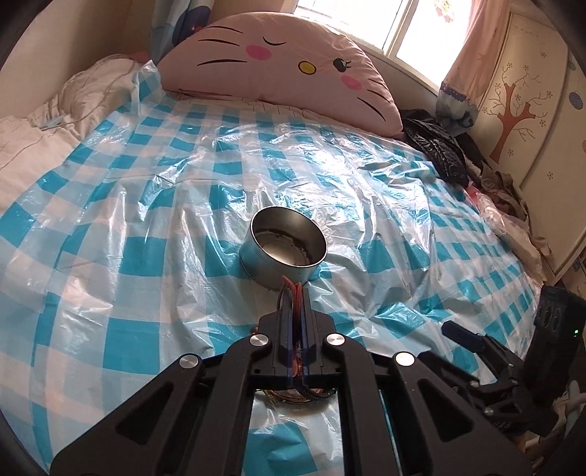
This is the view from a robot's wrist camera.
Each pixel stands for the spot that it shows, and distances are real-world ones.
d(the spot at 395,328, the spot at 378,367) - 23.0 cm.
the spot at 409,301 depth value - 30.3 cm.
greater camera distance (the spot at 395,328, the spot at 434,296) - The spot at 434,296.
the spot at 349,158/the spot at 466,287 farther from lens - The spot at 349,158.
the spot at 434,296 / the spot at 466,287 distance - 8.7 cm.
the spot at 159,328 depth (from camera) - 18.0 cm.
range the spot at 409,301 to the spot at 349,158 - 48.9 cm.
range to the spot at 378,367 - 7.0 cm.
